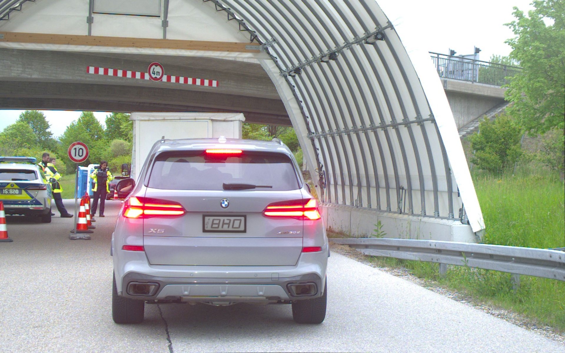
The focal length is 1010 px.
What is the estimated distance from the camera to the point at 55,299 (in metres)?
11.1

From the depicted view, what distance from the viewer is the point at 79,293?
11.7 metres

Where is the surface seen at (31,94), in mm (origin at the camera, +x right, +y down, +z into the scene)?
(-10272, -3215, 41591)

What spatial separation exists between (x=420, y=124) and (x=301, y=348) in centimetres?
1107

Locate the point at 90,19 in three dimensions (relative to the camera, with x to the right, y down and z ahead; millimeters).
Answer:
(-4823, -3861, 25599)

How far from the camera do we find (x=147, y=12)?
25894mm

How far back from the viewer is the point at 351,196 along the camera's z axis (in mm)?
24914

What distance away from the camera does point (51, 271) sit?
1391cm

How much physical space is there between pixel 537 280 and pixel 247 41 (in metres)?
15.8

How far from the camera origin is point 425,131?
1882 cm

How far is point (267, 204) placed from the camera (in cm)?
856

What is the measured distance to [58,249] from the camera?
1757 centimetres

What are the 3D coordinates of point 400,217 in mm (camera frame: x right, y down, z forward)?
(2386, 894, 20154)

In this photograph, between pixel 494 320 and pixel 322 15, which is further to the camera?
pixel 322 15

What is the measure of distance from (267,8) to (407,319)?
49.6ft

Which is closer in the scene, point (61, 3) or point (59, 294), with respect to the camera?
point (59, 294)

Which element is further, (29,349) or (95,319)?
(95,319)

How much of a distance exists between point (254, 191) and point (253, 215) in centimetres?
21

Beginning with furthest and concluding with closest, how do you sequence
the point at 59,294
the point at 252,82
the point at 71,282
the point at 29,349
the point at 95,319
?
the point at 252,82 → the point at 71,282 → the point at 59,294 → the point at 95,319 → the point at 29,349

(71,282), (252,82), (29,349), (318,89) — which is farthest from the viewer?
(252,82)

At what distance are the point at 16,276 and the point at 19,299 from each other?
7.71 ft

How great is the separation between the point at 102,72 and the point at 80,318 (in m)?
29.0

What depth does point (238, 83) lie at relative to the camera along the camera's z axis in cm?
4159
